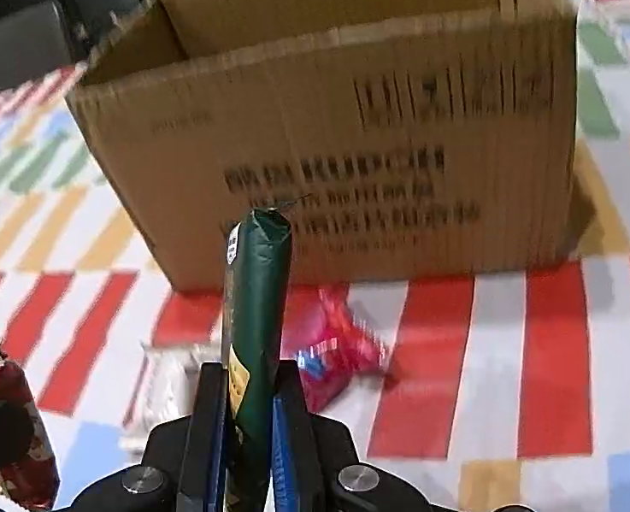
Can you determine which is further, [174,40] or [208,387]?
[174,40]

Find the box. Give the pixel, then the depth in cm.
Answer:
[343, 126], 21.6 cm

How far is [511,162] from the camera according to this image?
0.219 meters

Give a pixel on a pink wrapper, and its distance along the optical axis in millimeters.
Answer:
[338,344], 242 millimeters

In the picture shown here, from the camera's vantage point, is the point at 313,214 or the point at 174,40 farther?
the point at 174,40

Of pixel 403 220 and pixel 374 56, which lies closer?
pixel 374 56

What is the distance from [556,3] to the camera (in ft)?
0.588

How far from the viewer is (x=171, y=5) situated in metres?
0.319

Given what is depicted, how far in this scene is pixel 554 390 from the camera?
22.6 cm

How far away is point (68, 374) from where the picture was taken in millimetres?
300

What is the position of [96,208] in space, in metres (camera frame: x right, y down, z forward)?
(-0.187, -0.040, 0.423)

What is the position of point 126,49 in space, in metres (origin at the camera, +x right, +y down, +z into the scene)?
(-0.108, -0.121, 0.277)

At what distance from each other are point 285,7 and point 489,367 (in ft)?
0.815

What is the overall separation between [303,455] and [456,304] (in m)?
0.204

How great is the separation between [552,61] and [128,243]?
31.4 cm

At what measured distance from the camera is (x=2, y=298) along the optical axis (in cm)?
37.0

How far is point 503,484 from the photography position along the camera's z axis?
203 mm

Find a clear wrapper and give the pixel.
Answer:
(167, 382)

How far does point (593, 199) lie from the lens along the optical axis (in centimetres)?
29.9

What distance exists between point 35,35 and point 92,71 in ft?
2.323

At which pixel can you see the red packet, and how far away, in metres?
(30, 475), 0.139 metres
